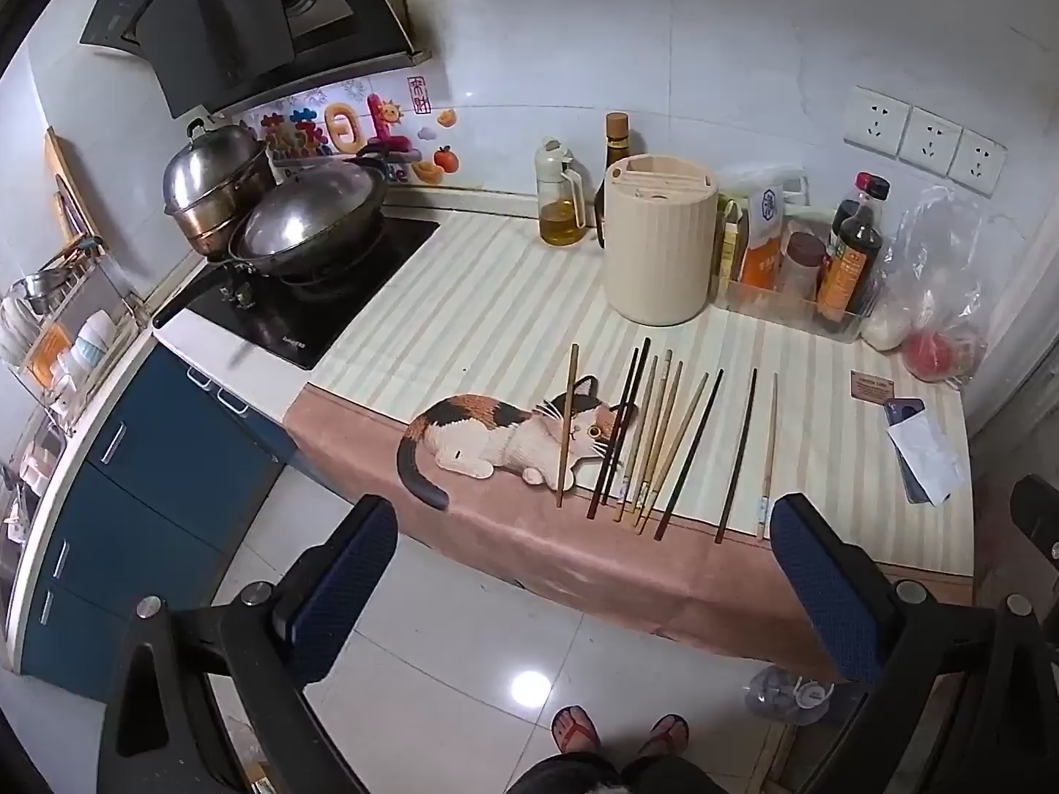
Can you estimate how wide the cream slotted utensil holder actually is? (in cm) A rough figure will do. 14 centimeters
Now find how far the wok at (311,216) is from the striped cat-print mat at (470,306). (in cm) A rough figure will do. 32 centimeters
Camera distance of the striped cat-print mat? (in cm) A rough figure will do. 66 centimeters
